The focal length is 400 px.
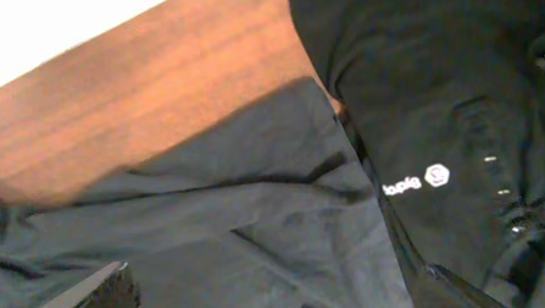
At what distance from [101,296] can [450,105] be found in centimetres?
42.9

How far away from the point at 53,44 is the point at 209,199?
0.34m

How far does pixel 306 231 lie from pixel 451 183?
0.556 feet

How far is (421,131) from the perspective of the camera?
17.13 inches

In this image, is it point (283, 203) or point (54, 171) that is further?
point (54, 171)

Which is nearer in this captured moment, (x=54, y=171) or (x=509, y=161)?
(x=509, y=161)

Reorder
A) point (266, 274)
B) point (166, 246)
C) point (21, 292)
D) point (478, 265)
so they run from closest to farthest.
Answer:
1. point (478, 265)
2. point (266, 274)
3. point (166, 246)
4. point (21, 292)

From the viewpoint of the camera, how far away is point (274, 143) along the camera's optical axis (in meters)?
0.49

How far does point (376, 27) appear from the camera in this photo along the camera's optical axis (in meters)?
0.46

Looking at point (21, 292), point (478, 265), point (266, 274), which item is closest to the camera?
point (478, 265)

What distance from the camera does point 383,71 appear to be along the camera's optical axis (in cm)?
45.5

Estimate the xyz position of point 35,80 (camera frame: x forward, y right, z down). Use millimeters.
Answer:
(601, -363, -113)

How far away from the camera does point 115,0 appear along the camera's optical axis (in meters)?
0.53

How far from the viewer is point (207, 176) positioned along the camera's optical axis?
0.51m

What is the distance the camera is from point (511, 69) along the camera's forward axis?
420mm

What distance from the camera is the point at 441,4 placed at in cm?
44.7

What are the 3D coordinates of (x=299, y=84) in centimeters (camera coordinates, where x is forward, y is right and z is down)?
(49.1, 3.4, -8.6)

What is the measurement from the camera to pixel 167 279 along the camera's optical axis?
0.51 metres

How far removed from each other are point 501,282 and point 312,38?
0.34 m

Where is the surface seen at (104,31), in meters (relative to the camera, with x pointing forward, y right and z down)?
(0.579, -0.249, -0.182)

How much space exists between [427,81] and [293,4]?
7.63 inches

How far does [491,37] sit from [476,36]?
1.6 centimetres
